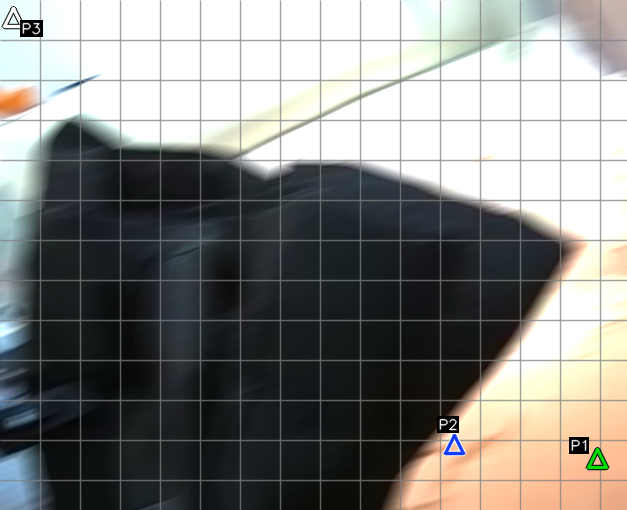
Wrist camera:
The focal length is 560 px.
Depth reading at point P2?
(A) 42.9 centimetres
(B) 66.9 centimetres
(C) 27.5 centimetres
(B) 66.9 centimetres
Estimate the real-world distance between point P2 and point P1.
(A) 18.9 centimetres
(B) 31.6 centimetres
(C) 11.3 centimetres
(A) 18.9 centimetres
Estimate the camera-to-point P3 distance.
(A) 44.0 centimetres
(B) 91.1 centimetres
(B) 91.1 centimetres
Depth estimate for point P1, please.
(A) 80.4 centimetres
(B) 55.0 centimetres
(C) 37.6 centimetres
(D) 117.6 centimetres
(B) 55.0 centimetres
